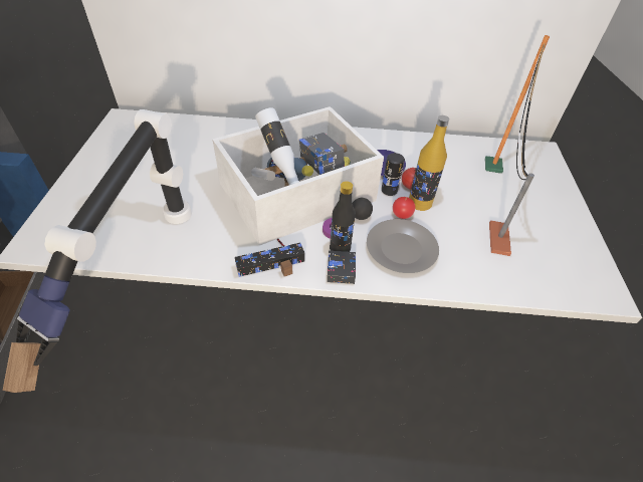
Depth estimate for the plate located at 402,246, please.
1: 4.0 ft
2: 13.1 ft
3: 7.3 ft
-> 1
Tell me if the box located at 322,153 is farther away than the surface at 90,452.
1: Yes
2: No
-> 2
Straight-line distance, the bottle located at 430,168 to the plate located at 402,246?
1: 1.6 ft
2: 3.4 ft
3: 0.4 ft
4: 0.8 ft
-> 4
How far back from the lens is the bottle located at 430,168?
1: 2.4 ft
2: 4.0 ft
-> 2
